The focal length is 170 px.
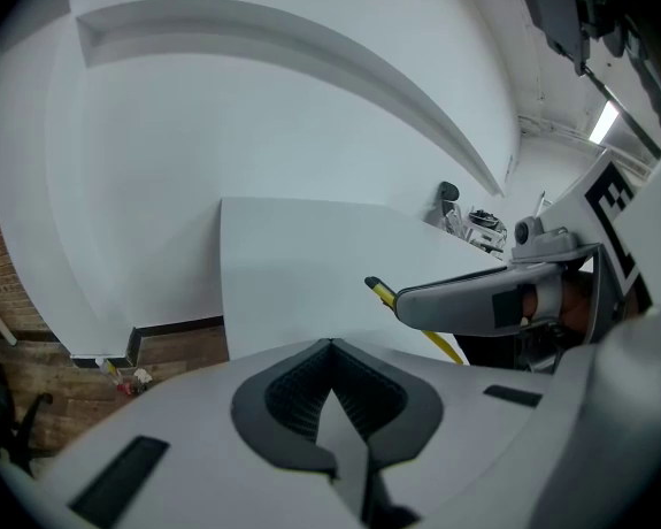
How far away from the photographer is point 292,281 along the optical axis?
0.845 feet

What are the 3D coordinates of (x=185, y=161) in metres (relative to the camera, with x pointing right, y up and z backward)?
(-0.528, 0.368, -0.458)

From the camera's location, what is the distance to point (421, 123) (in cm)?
88.0

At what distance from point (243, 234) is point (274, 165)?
1.459ft

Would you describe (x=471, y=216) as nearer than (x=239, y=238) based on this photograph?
No

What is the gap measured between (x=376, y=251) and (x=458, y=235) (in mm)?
1336

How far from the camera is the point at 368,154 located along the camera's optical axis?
2.724 feet

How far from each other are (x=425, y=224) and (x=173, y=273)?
1.25 meters

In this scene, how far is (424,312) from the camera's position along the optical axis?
0.337 feet

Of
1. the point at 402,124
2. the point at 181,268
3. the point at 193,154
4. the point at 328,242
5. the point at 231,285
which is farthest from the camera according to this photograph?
the point at 402,124

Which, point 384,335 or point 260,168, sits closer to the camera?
point 384,335

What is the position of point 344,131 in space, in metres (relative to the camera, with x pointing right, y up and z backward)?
(0.068, 0.636, -0.701)

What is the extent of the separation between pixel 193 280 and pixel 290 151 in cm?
73.9

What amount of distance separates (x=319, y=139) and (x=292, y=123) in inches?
5.51

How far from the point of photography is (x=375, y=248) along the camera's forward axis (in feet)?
1.38

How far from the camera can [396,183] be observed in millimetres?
1043

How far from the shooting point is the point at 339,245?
39.9 cm

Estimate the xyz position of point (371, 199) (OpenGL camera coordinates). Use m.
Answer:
(0.255, 0.398, -1.007)

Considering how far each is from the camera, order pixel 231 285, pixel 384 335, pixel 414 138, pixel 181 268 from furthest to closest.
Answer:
pixel 414 138 > pixel 181 268 > pixel 231 285 > pixel 384 335

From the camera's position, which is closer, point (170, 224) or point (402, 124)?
point (170, 224)

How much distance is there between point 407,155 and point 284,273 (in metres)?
1.16

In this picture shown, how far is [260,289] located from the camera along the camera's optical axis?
0.749 ft

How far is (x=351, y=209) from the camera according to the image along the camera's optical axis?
0.76 meters
